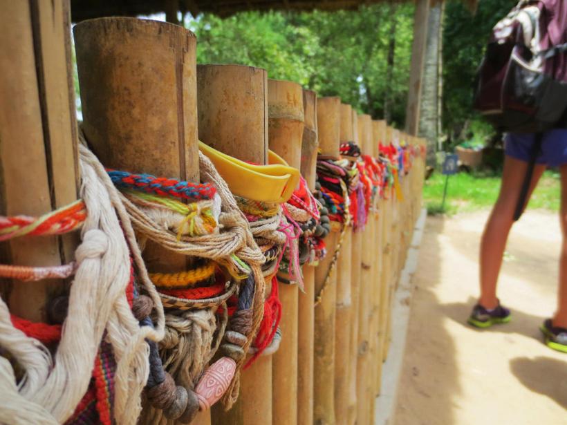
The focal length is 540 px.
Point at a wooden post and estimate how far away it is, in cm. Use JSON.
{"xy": [375, 276], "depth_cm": 197.5}
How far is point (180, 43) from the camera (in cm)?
95.7
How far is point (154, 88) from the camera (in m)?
0.95
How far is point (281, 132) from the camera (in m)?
1.21
